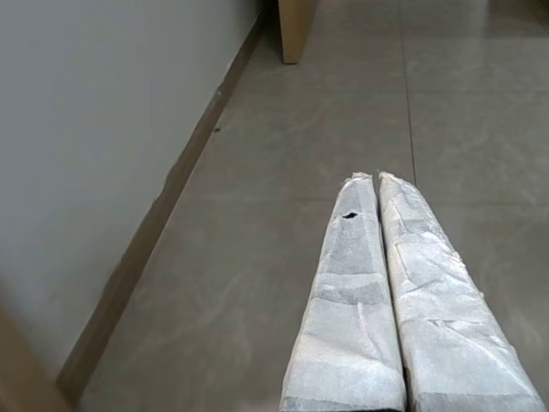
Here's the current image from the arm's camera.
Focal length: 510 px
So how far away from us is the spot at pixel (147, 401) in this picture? I'd estimate 867 mm.
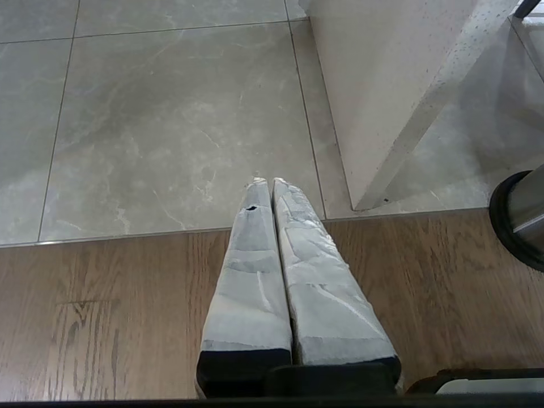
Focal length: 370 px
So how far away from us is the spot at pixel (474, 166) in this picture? I'd estimate 870 mm.
